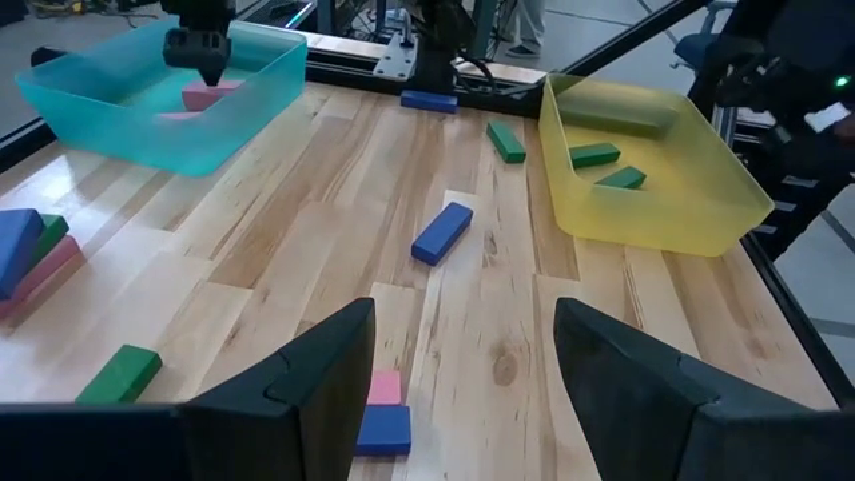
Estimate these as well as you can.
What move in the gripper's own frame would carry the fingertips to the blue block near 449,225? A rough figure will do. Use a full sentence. The gripper should go 1 centimetre to the right, 6 centimetres down and 28 centimetres forward.
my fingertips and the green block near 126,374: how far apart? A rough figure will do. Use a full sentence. The green block near 126,374 lies roughly 25 centimetres from the fingertips.
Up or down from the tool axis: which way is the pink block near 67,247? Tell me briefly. It's down in the gripper's frame.
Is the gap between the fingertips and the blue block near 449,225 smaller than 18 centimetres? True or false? false
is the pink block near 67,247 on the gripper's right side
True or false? false
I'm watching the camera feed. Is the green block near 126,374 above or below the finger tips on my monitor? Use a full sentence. The green block near 126,374 appears below the finger tips in the picture.
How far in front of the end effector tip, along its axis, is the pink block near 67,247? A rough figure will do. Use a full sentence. Moving straight along its axis, the tool tip reaches the level of the pink block near 67,247 after 21 centimetres.
